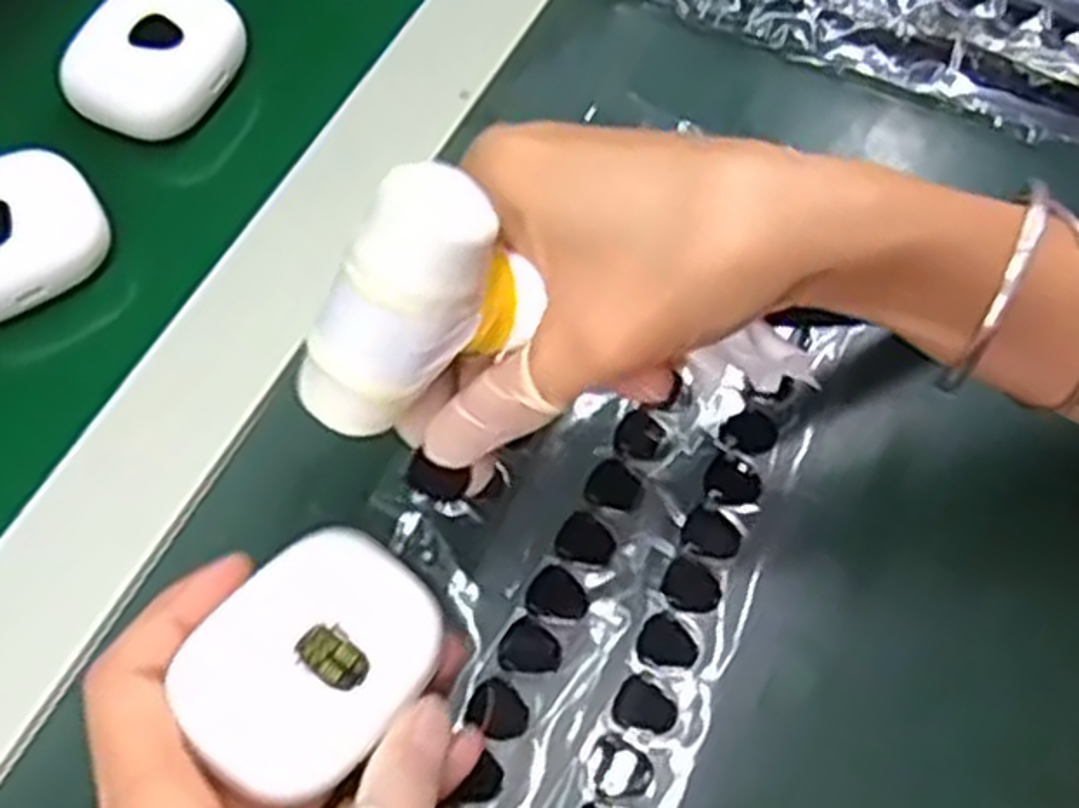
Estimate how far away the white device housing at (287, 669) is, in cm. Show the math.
Endpoints: (404, 564), (205, 769)
Actual size ≈ 6.6 cm
Size in the image = √((404 - 205)² + (769 - 564)²) = 286 px
Focal length ≈ 1140 px
Distance = focal length · actual size / size in the image = 1140 · 6.6 / 286 = 26.3 cm
